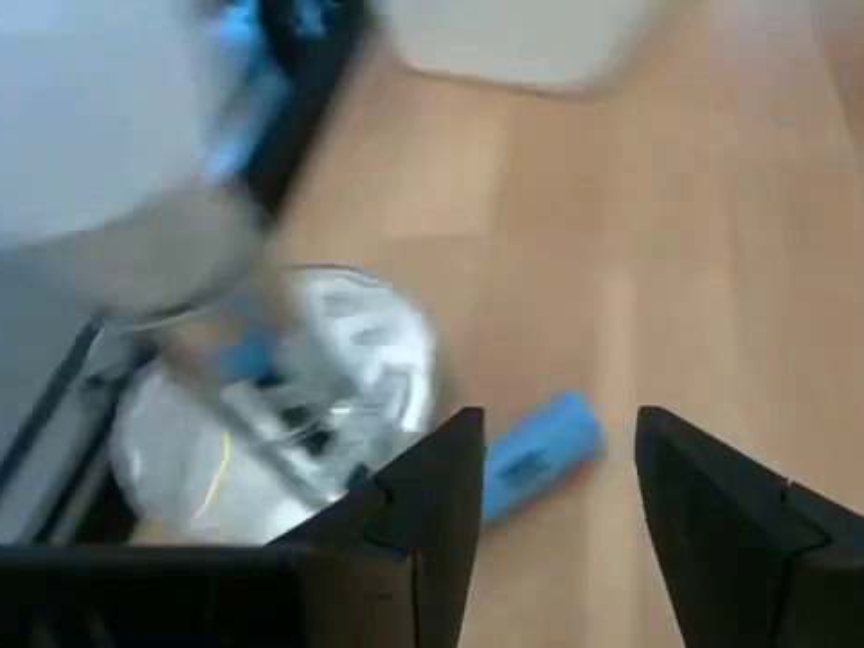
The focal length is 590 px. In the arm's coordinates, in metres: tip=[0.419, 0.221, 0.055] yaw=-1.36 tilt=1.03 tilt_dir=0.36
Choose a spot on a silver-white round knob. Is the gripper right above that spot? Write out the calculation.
Silver-white round knob: pixel (283, 423)
Where the gripper would land: (604, 537)
Offset right in the image ≈ -0.083 m
Offset up in the image ≈ 0.027 m
Image right, in the arm's axes = (cos(yaw), sin(yaw)) = (cos(-1.36), sin(-1.36)) = (0.209, -0.978)
Image up, in the arm's axes = (-sin(yaw), cos(yaw)) = (0.978, 0.209)
Move = offset right * image right + offset up * image up = -0.083 * (0.209, -0.978) + 0.027 * (0.978, 0.209) = (0.009, 0.087) m
Target = tip + move = (0.419, 0.221) + (0.009, 0.087) = (0.428, 0.308) m
Distance to move = sqrt(0.009^2 + 0.087^2) = 0.087 m
Lined up (within 0.02 m)? 0.087 >= 0.02, so no
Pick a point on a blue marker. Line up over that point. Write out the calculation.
Blue marker: pixel (537, 458)
Where the gripper would land: (604, 537)
Offset right in the image ≈ -0.015 m
Offset up in the image ≈ 0.020 m
Image right, in the arm's axes = (cos(yaw), sin(yaw)) = (cos(-1.36), sin(-1.36)) = (0.209, -0.978)
Image up, in the arm's axes = (-sin(yaw), cos(yaw)) = (0.978, 0.209)
Move = offset right * image right + offset up * image up = -0.015 * (0.209, -0.978) + 0.020 * (0.978, 0.209) = (0.016, 0.019) m
Target = tip + move = (0.419, 0.221) + (0.016, 0.019) = (0.435, 0.240) m
Distance to move = sqrt(0.016^2 + 0.019^2) = 0.025 m
Lined up already (within 0.02 m)? 0.025 >= 0.02, so no
